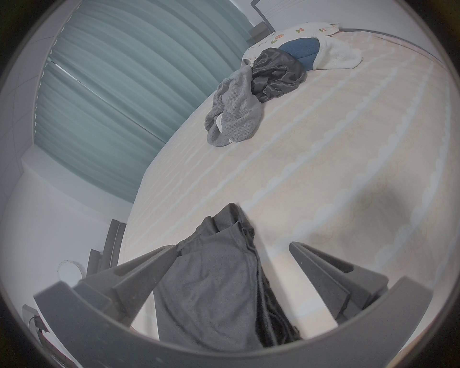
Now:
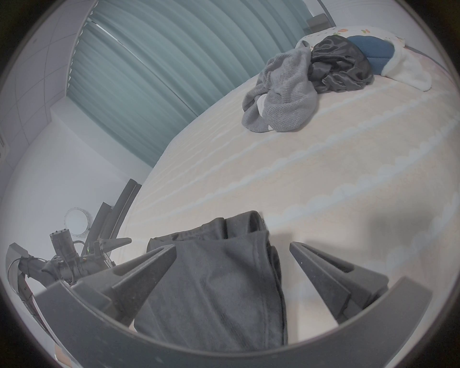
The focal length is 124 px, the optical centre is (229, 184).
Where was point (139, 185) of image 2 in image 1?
[123, 224]
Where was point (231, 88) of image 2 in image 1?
[191, 109]
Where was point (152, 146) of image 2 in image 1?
[127, 181]
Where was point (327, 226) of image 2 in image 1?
[283, 195]
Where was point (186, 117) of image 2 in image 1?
[154, 146]
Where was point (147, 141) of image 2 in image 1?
[121, 177]
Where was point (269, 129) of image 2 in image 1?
[229, 142]
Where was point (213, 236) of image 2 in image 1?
[207, 233]
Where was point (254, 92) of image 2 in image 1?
[212, 114]
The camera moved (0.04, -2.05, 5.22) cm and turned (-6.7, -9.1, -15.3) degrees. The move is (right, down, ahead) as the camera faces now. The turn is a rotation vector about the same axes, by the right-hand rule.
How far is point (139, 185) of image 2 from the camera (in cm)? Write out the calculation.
Match in image 1: (123, 224)
Lens distortion: too large to triangulate
Depth by eye ~ 209.9 cm
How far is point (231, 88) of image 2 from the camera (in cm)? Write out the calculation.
Match in image 1: (191, 109)
Lens distortion: too large to triangulate
Depth by eye ~ 113.5 cm
